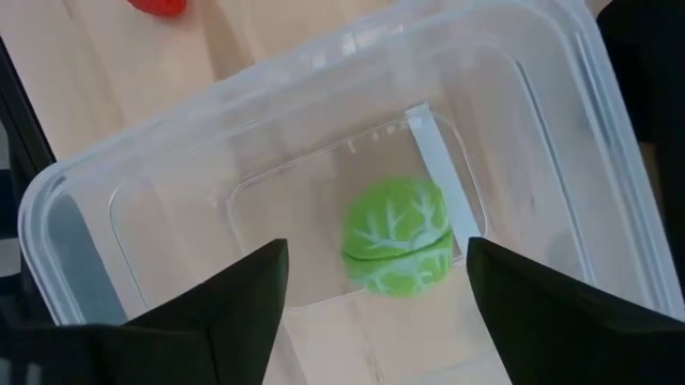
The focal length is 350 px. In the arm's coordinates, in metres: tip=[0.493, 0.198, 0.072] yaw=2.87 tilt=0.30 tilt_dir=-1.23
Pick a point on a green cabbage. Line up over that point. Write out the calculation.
Green cabbage: pixel (396, 248)
Where the gripper would land: (390, 227)
Error right in the picture: about 0.002 m
Error up in the picture: about -0.009 m
Picture right, in the arm's axes = (cos(yaw), sin(yaw)) = (cos(2.87), sin(2.87)) = (-0.963, 0.268)
Picture up, in the arm's axes = (-sin(yaw), cos(yaw)) = (-0.268, -0.963)
Move = error right * picture right + error up * picture up = 0.002 * (-0.963, 0.268) + (-0.009) * (-0.268, -0.963) = (0.000, 0.009) m
Target = tip + move = (0.493, 0.198) + (0.000, 0.009) = (0.493, 0.207) m
Distance to move = sqrt(0.000^2 + 0.009^2) = 0.009 m
Lined up already (within 0.02 m)? 0.009 < 0.02, so yes
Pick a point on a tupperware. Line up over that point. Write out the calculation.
Tupperware: pixel (161, 170)
Where the gripper would land: (390, 227)
Error right in the picture: about -0.126 m
Error up in the picture: about 0.022 m
Picture right, in the arm's axes = (cos(yaw), sin(yaw)) = (cos(2.87), sin(2.87)) = (-0.963, 0.268)
Picture up, in the arm's axes = (-sin(yaw), cos(yaw)) = (-0.268, -0.963)
Move = error right * picture right + error up * picture up = -0.126 * (-0.963, 0.268) + 0.022 * (-0.268, -0.963) = (0.115, -0.055) m
Target = tip + move = (0.493, 0.198) + (0.115, -0.055) = (0.608, 0.143) m
Distance to move = sqrt(0.115^2 + (-0.055)^2) = 0.127 m
Lined up already (within 0.02 m)? 0.127 >= 0.02, so no
